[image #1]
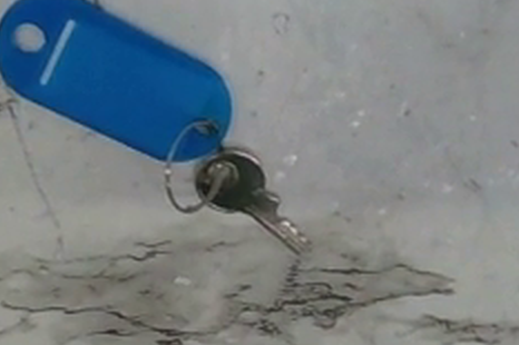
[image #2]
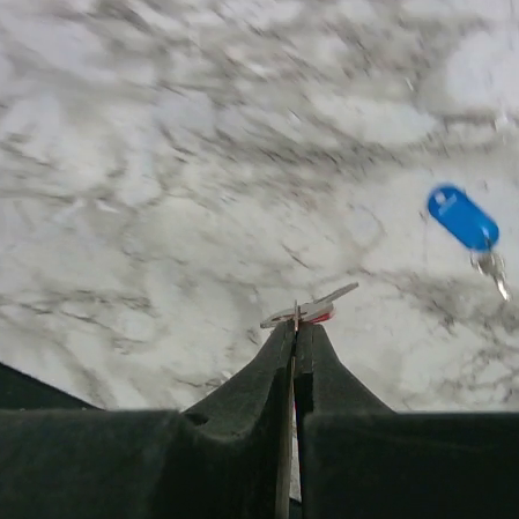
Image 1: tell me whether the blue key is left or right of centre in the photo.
left
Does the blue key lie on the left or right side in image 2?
right
